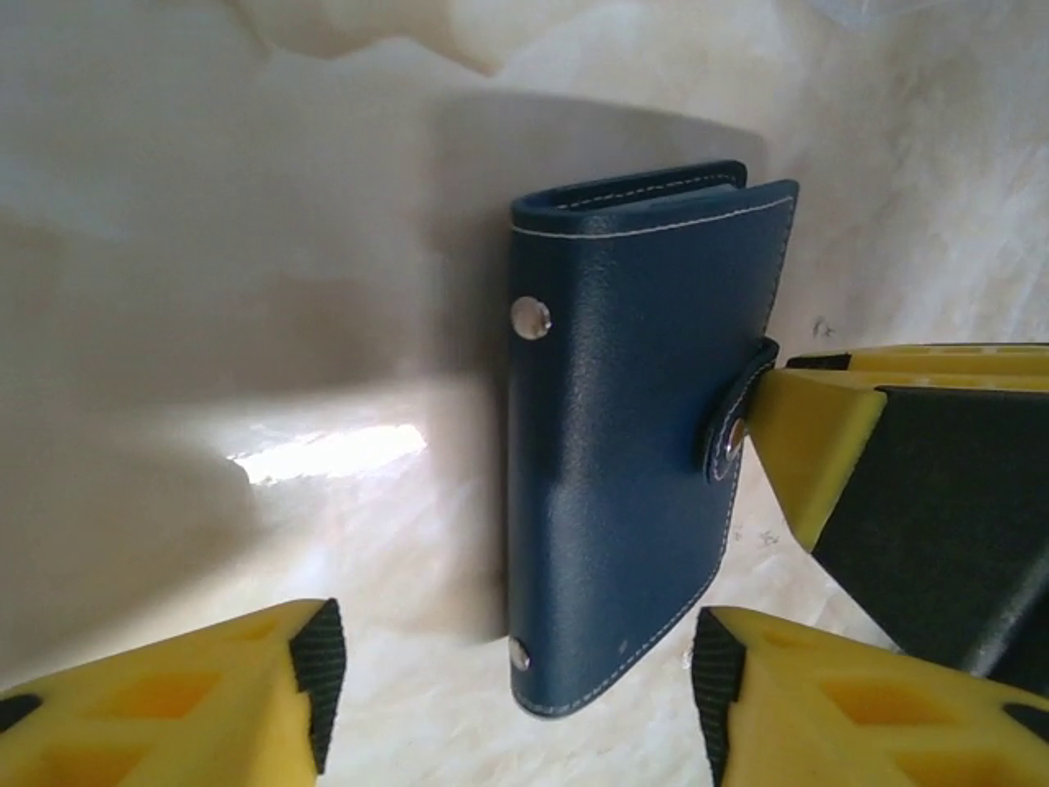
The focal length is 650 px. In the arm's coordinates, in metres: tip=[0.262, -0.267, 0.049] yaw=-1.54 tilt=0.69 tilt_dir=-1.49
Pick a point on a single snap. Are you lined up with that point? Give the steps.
Single snap: at (733, 433)
Where the gripper would land if it went straight down: (396, 522)
Error right in the image ~ 0.072 m
Error up in the image ~ 0.004 m
Image right, in the arm's axes = (cos(yaw), sin(yaw)) = (cos(-1.54), sin(-1.54)) = (0.031, -1.000)
Image up, in the arm's axes = (-sin(yaw), cos(yaw)) = (1.000, 0.031)
Move = error right * image right + error up * image up = 0.072 * (0.031, -1.000) + 0.004 * (1.000, 0.031) = (0.006, -0.072) m
Goal = tip + move = (0.262, -0.267) + (0.006, -0.072) = (0.268, -0.339) m
Length of the move = sqrt(0.006**2 + (-0.072)**2) = 0.072 m
Lined up (within 0.02 m)? 0.072 >= 0.02, so no
